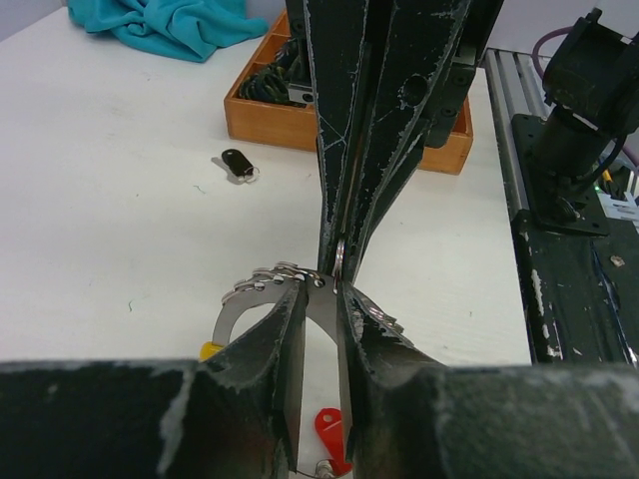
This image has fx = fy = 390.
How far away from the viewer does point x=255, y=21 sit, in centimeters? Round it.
I'd say 61 cm.
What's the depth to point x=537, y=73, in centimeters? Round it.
Its depth is about 56 cm.
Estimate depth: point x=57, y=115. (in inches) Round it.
It's roughly 18 in from the lens.
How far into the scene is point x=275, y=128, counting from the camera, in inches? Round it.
Estimated at 16 in.
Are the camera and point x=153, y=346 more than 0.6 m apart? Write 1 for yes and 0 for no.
0
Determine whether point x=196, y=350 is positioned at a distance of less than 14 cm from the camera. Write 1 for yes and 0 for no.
0
